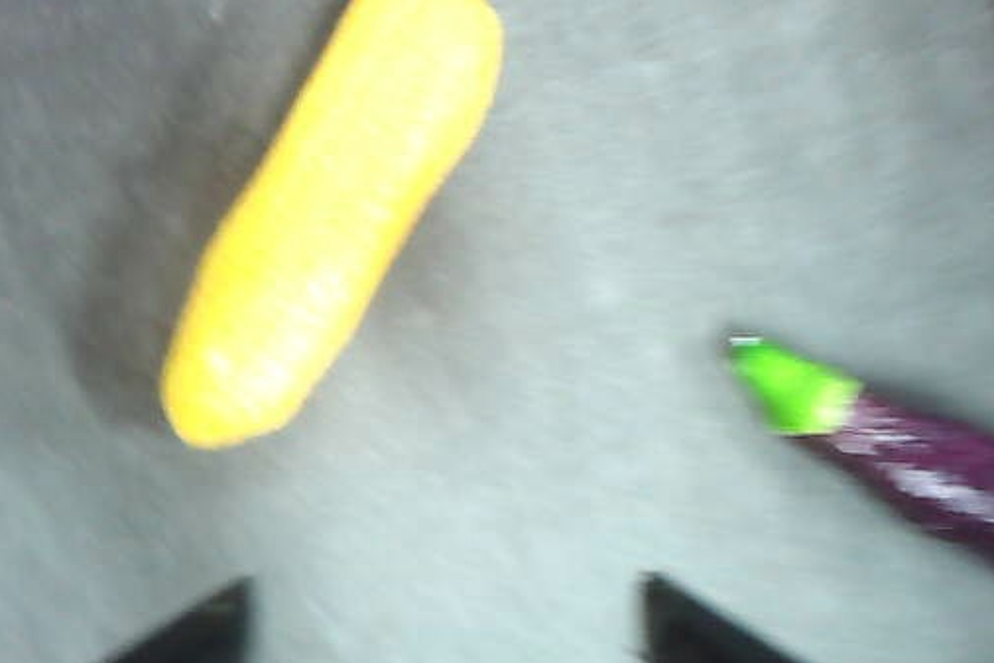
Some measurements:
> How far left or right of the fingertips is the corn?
2.7 cm to the left
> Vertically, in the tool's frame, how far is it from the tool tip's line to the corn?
4.5 cm up
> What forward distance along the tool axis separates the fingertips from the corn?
10.2 cm
